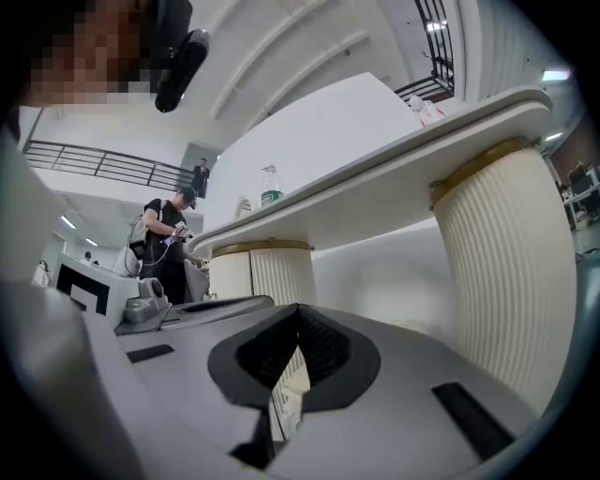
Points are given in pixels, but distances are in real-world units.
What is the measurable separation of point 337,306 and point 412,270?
0.423 metres

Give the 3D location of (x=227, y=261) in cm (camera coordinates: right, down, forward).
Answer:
(-20.6, 7.5, 36.5)

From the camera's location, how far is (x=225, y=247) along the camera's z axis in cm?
37.2

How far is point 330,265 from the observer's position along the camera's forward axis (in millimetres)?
759

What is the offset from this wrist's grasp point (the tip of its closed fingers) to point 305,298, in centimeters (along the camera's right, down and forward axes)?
(1.9, 14.6, 30.8)

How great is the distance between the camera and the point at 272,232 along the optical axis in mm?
336

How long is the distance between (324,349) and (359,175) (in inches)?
8.29

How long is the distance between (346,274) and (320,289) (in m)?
0.186

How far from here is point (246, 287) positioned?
345 mm

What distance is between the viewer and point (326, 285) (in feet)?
2.506

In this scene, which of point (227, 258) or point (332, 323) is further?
point (227, 258)

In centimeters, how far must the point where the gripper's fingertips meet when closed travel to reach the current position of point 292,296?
30.6

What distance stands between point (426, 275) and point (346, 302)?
1.341 ft

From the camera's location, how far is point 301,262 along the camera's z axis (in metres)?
0.444

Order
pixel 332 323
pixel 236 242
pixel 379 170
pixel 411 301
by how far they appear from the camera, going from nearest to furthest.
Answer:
pixel 332 323 → pixel 379 170 → pixel 236 242 → pixel 411 301

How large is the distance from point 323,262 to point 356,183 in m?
0.633

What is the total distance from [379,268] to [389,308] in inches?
8.05

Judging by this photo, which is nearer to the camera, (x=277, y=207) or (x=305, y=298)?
(x=277, y=207)

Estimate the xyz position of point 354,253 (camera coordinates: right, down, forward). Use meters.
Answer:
(0.270, 0.098, 0.687)

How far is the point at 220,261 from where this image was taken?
1.221 ft

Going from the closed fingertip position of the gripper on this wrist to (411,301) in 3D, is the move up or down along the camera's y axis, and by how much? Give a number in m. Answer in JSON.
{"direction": "down", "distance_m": 0.251}

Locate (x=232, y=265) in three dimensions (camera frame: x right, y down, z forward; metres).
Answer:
(-0.187, 0.086, 0.359)

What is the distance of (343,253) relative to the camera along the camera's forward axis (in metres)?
0.720

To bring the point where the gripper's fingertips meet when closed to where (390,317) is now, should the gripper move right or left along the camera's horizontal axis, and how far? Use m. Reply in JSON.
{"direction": "right", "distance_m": 0.434}

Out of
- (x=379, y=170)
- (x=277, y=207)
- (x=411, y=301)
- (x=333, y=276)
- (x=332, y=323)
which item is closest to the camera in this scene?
(x=332, y=323)

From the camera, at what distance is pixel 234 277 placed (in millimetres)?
352
